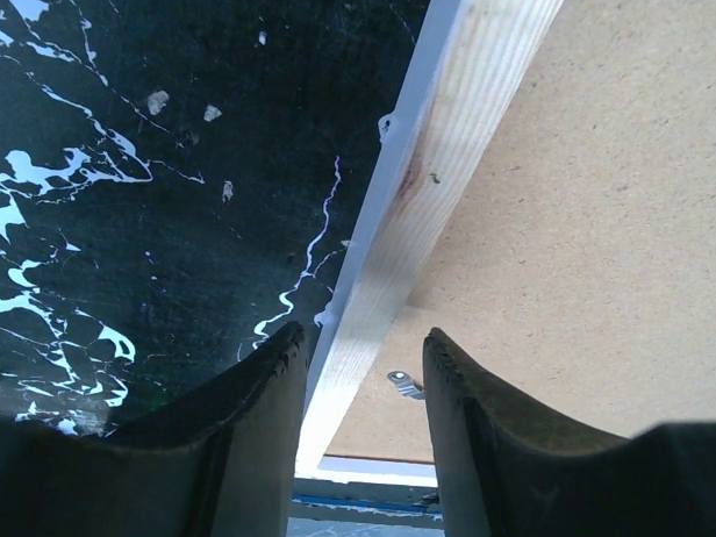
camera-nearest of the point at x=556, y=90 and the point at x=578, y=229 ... The point at x=556, y=90
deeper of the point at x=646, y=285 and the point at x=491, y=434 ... The point at x=646, y=285
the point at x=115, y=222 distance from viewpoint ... 0.143 metres
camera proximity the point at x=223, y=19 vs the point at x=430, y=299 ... The point at x=223, y=19
